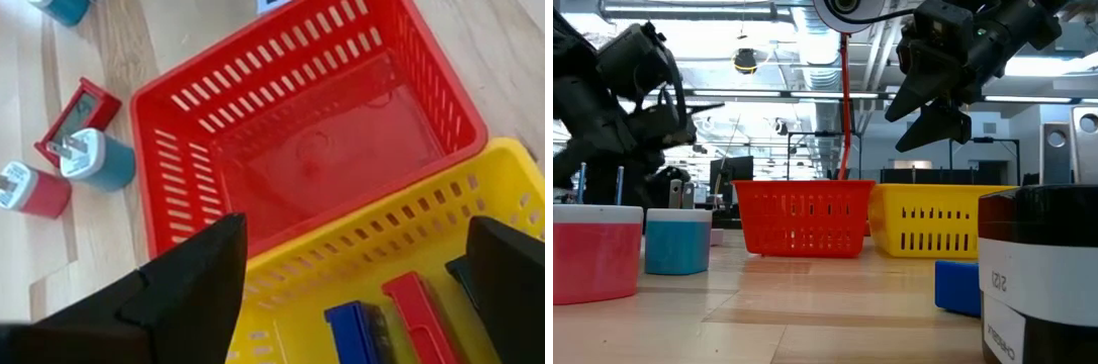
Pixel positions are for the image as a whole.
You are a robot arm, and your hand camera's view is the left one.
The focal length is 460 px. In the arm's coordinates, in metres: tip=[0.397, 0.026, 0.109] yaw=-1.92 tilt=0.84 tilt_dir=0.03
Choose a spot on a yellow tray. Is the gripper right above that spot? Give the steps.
Yellow tray: at (528, 201)
Where the gripper would land: (427, 281)
Offset right in the picture ≈ 0.041 m
Offset up in the picture ≈ 0.025 m
Picture right, in the arm's axes = (cos(yaw), sin(yaw)) = (cos(-1.92), sin(-1.92)) = (-0.342, -0.940)
Picture up, in the arm's axes = (-sin(yaw), cos(yaw)) = (0.940, -0.342)
Move = offset right · picture right + offset up · picture up = 0.041 · (-0.342, -0.940) + 0.025 · (0.940, -0.342) = (0.009, -0.047) m
New position = tip + move = (0.397, 0.026) + (0.009, -0.047) = (0.406, -0.021) m
Distance to move = √(0.009² + (-0.047)²) = 0.048 m
Lined up (within 0.02 m)? 0.048 ≥ 0.02, so no
